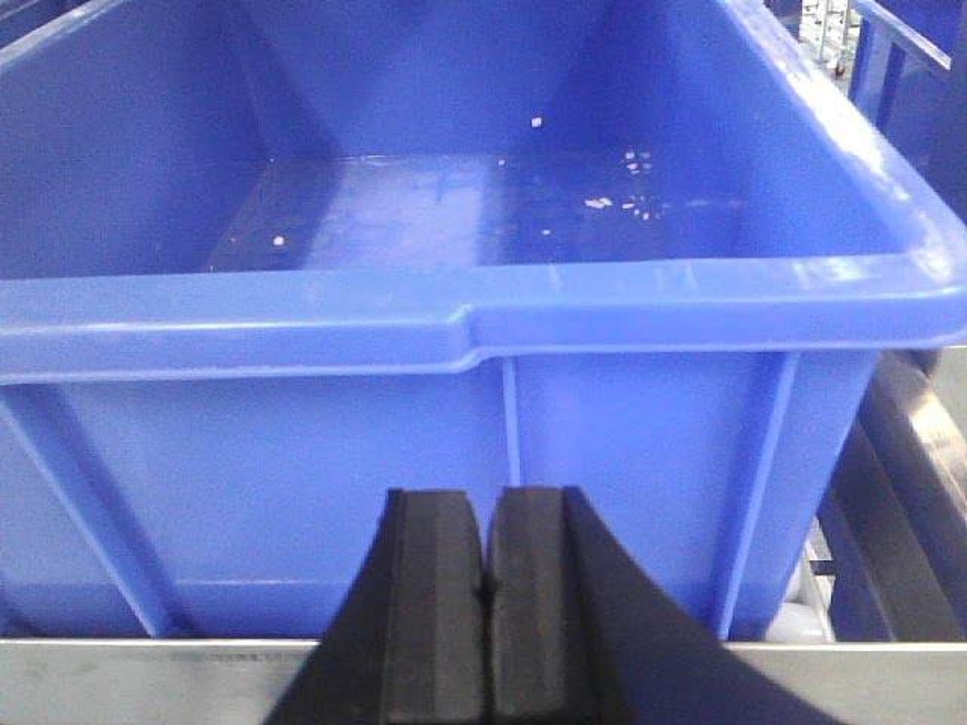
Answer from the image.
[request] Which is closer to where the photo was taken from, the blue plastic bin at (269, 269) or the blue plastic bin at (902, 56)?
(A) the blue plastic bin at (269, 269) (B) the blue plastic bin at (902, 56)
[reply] (A) the blue plastic bin at (269, 269)
